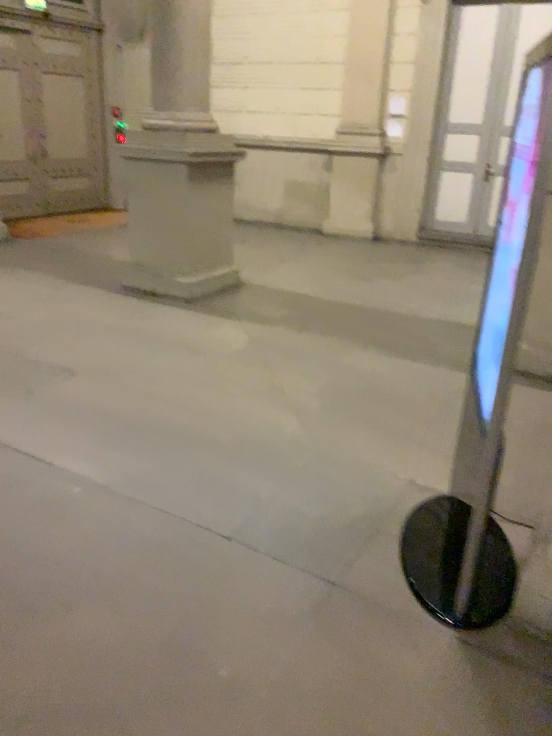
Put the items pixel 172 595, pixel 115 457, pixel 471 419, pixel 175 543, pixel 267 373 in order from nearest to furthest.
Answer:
pixel 172 595, pixel 175 543, pixel 115 457, pixel 471 419, pixel 267 373

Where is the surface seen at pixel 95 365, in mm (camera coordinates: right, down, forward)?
(-1220, 35, 4156)

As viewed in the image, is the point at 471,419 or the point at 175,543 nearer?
the point at 175,543

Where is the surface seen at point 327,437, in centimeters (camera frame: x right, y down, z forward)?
(29, 42, 335)

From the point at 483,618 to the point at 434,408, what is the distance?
176cm

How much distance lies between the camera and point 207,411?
3.59 m

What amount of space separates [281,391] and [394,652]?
2.11m

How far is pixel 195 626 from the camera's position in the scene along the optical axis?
2031mm

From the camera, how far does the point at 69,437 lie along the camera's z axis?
3.21 meters

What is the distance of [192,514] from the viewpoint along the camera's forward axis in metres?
2.62

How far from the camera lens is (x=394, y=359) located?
4.54 meters

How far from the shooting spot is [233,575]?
7.48 ft

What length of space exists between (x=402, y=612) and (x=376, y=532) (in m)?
0.46

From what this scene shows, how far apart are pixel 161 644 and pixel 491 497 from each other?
1225 mm

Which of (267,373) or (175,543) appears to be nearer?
(175,543)

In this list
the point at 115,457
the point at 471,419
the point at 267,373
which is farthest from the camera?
the point at 267,373

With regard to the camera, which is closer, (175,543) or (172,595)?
(172,595)

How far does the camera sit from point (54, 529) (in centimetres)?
247

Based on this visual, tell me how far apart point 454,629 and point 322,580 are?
485 mm

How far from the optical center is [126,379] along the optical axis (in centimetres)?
396

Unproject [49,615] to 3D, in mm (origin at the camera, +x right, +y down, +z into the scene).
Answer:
(-754, 852, 2047)

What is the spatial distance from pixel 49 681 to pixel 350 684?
898 mm

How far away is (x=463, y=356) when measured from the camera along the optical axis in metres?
4.65
